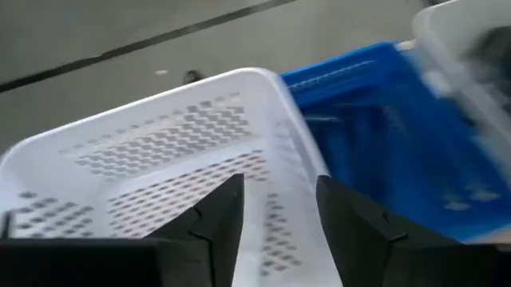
**Question:** Under 30 cm from my fingertips to the blue tray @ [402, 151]? Reply YES or NO.
**Answer:** YES

